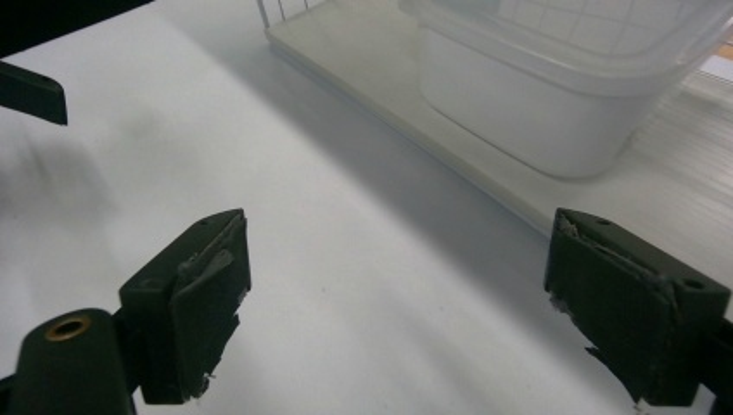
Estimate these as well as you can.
**Question:** Looking at this photo, what's the depth of the tub @ <526, 113>? Answer in a sentence.
**Answer:** The distance between the lens and the tub @ <526, 113> is 16.6 cm.

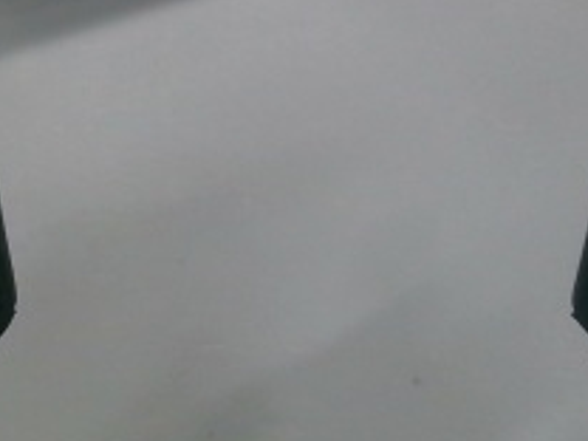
**Question:** Looking at this photo, what's the depth of the spot at <21, 106>? Answer in a sentence.
**Answer:** The distance between the lens and the spot at <21, 106> is 19.9 cm.

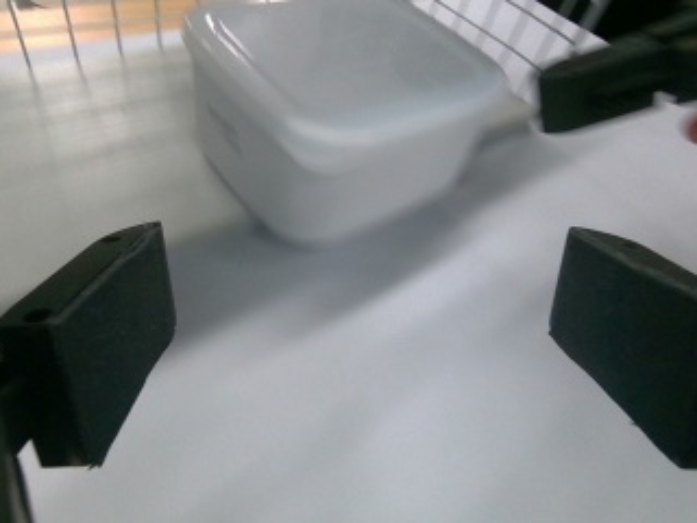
**Question:** Looking at this photo, what's the depth of the container @ <343, 110>? Answer in a sentence.
**Answer:** The distance between the lens and the container @ <343, 110> is 17.0 cm.

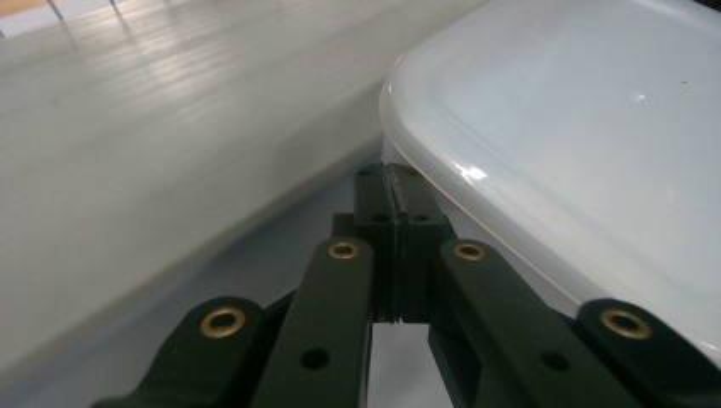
**Question:** Looking at this photo, what's the depth of the spot at <85, 181>? Answer in a sentence.
**Answer:** The distance between the lens and the spot at <85, 181> is 13.4 cm.

